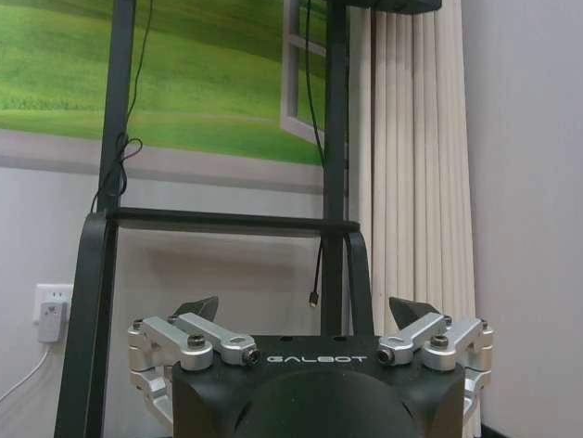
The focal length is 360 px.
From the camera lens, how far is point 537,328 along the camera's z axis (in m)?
0.897

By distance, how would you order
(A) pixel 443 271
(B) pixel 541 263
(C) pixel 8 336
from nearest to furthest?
(C) pixel 8 336 < (B) pixel 541 263 < (A) pixel 443 271

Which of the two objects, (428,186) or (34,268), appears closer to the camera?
(34,268)

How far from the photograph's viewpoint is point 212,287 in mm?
927

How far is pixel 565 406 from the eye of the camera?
32.72 inches

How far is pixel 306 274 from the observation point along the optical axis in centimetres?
102.3

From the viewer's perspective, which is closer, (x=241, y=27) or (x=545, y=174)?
(x=545, y=174)

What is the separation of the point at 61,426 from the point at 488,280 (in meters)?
1.038

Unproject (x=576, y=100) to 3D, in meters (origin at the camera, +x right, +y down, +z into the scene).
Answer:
(0.659, -0.273, 0.842)

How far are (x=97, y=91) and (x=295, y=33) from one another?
57.1 centimetres

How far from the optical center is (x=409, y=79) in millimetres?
1025

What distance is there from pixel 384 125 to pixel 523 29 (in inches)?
17.71

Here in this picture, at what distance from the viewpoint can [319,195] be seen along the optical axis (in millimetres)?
1055

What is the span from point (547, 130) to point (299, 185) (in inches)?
25.08

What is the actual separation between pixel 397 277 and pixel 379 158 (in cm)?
31.8

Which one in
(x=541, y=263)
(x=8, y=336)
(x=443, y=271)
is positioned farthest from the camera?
(x=443, y=271)

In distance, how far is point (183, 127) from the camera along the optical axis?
93.1cm

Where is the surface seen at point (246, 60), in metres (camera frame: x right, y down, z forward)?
(-0.127, -0.440, 1.006)

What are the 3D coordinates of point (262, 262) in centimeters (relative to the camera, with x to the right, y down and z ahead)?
(-7.8, 11.6, 98.0)

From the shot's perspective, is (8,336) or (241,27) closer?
(8,336)

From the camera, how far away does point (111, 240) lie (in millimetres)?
737

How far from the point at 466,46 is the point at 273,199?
0.782 m

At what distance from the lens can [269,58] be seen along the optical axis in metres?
1.030
